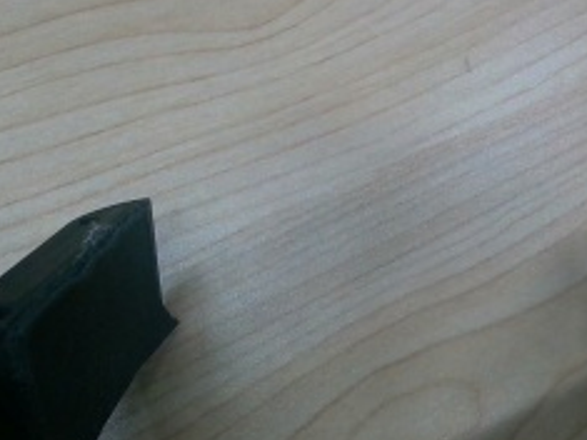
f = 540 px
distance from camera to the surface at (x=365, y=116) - 11.7 cm.
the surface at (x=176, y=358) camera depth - 9.9 cm.
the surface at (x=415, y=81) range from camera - 12.1 cm.
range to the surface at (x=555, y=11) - 12.7 cm.
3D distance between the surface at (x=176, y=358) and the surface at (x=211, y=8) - 8.4 cm.
